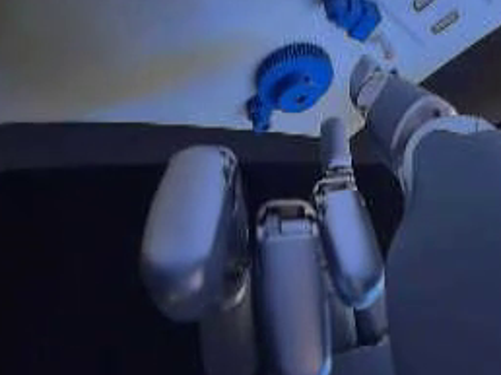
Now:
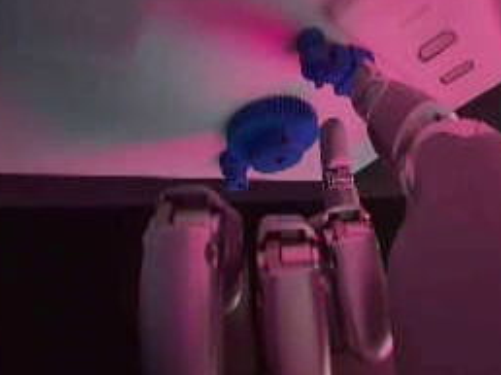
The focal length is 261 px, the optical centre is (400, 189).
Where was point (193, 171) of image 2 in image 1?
[223, 119]
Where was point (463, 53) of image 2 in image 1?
[448, 5]
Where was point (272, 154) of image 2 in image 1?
[295, 94]
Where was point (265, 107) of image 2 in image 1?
[288, 54]
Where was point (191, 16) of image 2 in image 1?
out of view
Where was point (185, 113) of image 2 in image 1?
[222, 58]
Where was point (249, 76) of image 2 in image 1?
[279, 25]
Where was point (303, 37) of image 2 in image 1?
out of view
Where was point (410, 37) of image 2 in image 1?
out of view
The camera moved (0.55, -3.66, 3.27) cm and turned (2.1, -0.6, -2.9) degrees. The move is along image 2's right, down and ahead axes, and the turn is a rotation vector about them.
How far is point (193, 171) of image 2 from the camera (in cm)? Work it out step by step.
In image 1: (223, 119)
Lens distortion: too large to triangulate
Depth by eye ≈ 16.3 cm
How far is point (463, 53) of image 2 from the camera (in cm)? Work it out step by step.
In image 1: (448, 5)
Lens distortion: too large to triangulate
Depth by eye ≈ 15.6 cm
